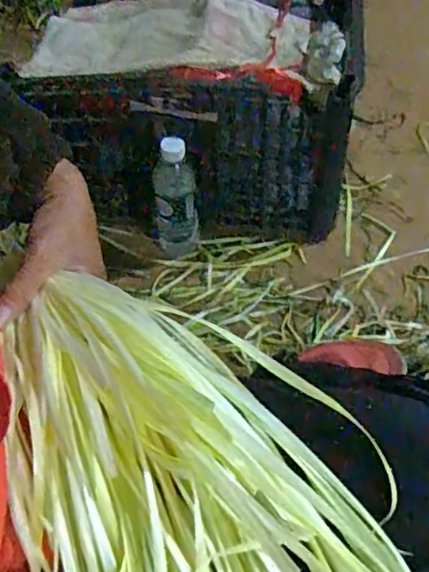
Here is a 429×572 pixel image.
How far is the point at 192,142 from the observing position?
0.793 m

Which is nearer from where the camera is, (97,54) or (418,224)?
(97,54)

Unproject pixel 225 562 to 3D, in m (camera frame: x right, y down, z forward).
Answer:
(0.006, 0.144, 0.309)

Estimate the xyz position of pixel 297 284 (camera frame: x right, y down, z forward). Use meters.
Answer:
(0.121, -0.004, 0.854)

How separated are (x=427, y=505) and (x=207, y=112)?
0.522 m

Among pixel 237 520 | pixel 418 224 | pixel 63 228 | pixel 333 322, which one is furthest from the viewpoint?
pixel 418 224

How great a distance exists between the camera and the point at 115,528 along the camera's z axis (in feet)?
1.035

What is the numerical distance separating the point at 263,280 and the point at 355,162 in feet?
1.057

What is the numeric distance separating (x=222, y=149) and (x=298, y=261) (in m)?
0.207

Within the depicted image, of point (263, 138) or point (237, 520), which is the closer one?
point (237, 520)

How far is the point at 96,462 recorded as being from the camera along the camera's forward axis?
1.076 ft

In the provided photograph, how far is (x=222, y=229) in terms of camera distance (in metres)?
0.925

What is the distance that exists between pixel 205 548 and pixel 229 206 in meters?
0.637

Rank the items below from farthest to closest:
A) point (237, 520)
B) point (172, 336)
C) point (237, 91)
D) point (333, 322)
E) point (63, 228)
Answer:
point (333, 322)
point (237, 91)
point (63, 228)
point (172, 336)
point (237, 520)

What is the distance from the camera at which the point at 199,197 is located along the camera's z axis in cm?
87.5

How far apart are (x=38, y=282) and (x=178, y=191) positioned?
42.3 cm

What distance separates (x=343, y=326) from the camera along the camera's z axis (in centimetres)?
81.1

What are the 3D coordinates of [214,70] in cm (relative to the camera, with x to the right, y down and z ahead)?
(0.1, -28.5, 74.2)

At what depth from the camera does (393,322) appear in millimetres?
805

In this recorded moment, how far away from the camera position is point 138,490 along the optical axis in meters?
0.322

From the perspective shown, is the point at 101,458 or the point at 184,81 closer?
the point at 101,458

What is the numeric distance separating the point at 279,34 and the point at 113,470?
0.731 m

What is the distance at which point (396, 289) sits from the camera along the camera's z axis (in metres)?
0.856
